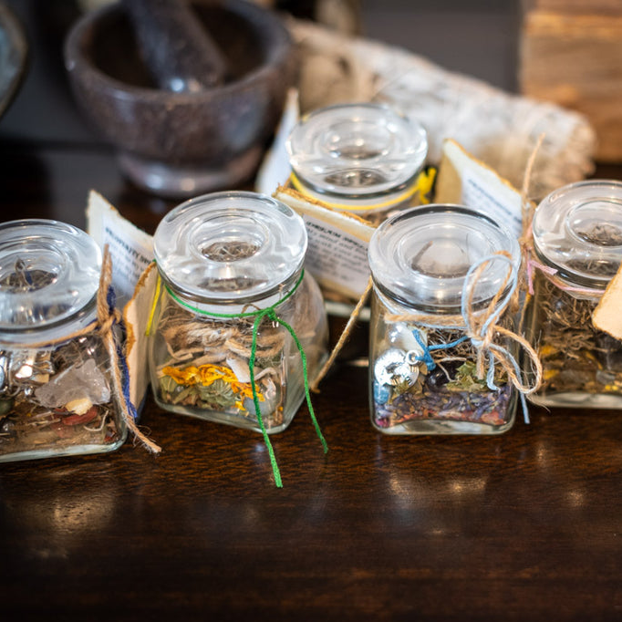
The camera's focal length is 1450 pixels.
Along the camera's viewing axis, the twine string near (253, 350) is 389 millimeters out.
From the lens, the white sage bundle near (447, 108) is about 509 millimeters away.
Measured from the camera, the spot at (564, 280) is 398 millimeters away.
From the viewpoint of this photo, the spot at (558, 209) is 407 millimeters away.
Judging by eye, the spot at (79, 492) is 397 millimeters from the camera.
